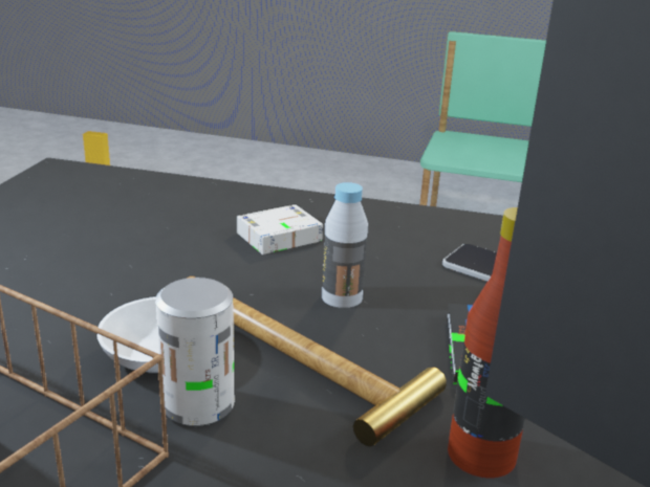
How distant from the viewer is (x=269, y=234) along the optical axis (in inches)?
38.51

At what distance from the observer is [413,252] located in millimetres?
1006

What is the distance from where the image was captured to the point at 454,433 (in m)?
0.633

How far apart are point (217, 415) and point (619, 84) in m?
0.441

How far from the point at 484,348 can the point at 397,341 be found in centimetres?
23.6

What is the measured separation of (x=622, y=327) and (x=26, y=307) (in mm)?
650

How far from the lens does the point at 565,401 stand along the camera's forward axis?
489 mm

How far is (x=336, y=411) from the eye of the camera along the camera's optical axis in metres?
0.696

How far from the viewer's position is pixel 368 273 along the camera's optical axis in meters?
0.946

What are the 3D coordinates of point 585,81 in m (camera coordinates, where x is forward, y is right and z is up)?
(0.417, 0.148, 0.092)

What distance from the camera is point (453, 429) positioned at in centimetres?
63.5

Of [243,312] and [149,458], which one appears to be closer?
[149,458]

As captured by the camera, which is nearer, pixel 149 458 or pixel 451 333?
pixel 149 458

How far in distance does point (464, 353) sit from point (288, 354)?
0.223 m

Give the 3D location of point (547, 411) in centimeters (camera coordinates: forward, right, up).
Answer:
(50.2, 15.2, -11.4)

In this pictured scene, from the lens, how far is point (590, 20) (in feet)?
1.330

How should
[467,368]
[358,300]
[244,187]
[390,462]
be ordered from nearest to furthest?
[467,368]
[390,462]
[358,300]
[244,187]
